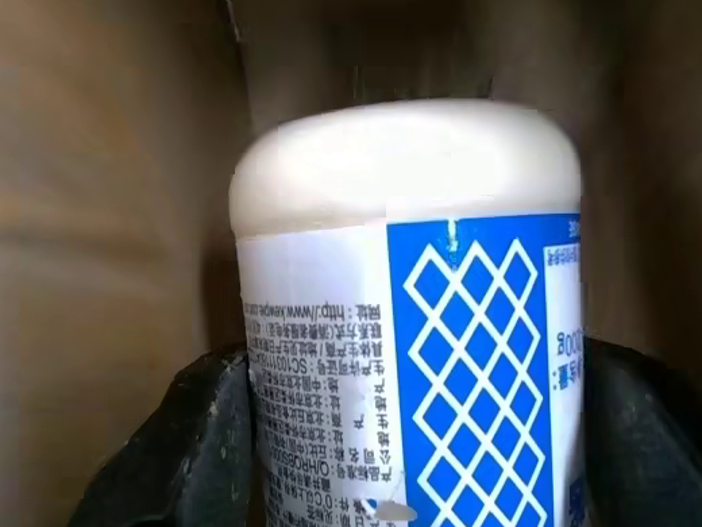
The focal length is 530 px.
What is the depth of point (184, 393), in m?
0.08
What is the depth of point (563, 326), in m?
0.08
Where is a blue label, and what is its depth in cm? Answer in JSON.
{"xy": [467, 276], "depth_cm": 7.2}
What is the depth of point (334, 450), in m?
0.07
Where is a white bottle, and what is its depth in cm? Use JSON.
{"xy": [408, 233], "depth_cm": 7.1}
